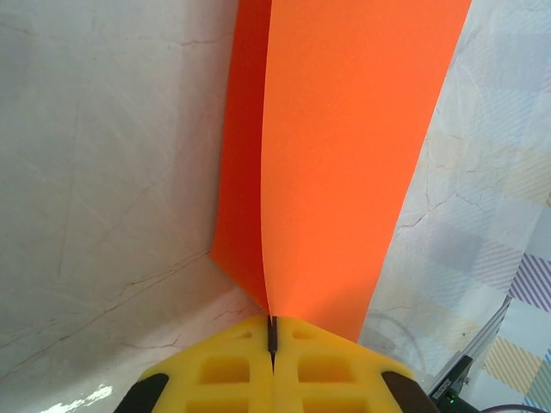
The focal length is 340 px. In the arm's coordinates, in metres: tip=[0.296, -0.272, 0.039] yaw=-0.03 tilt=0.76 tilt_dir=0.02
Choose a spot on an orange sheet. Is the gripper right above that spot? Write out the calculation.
Orange sheet: at (356, 68)
Going straight down, the gripper lands at: (227, 300)
Gap right in the image ≈ 0.043 m
Gap up in the image ≈ 0.066 m
Image right, in the arm's axes = (cos(yaw), sin(yaw)) = (cos(-0.03), sin(-0.03)) = (1.000, -0.030)
Image up, in the arm's axes = (-sin(yaw), cos(yaw)) = (0.030, 1.000)
Move = gap right * image right + gap up * image up = 0.043 * (1.000, -0.030) + 0.066 * (0.030, 1.000) = (0.045, 0.065) m
Target = tip + move = (0.296, -0.272) + (0.045, 0.065) = (0.341, -0.207) m
Distance to move = sqrt(0.045^2 + 0.065^2) = 0.079 m
Lined up (within 0.02 m)? 0.079 >= 0.02, so no
